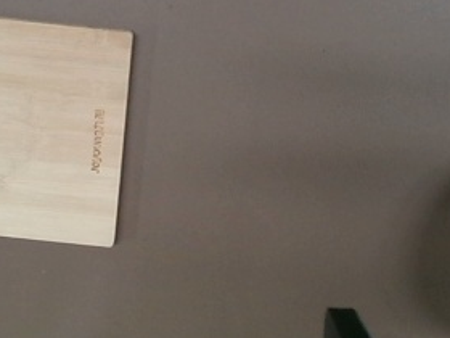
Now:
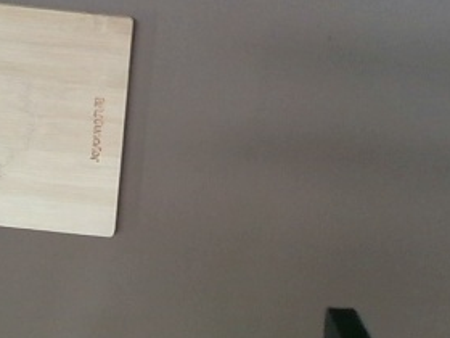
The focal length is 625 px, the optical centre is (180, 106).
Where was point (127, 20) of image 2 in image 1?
[127, 34]
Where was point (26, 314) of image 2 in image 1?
[26, 324]
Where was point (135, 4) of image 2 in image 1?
[135, 18]
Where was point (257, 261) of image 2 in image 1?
[255, 271]
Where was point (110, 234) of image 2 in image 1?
[109, 244]
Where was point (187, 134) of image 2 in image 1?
[185, 145]
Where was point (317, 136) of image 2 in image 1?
[312, 147]
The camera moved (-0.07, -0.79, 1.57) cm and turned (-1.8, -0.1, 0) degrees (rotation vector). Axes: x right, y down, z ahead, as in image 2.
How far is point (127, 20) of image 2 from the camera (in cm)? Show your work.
Same point in image 1: (127, 34)
Lens distortion: small
Without the rotation = (127, 34) rotated by (1.8, 0.1, 0) degrees = (128, 14)
Disparity in y = 14 − 20 = -6 px, too small to triangulate
Estimated depth ≈ 62.3 cm
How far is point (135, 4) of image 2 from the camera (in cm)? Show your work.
Same point in image 1: (135, 18)
Lens distortion: small
Without the rotation = (135, 18) rotated by (1.8, 0.1, 0) degrees = (136, -2)
Disparity in y = -2 − 4 = -6 px, too small to triangulate
Estimated depth ≈ 63.1 cm
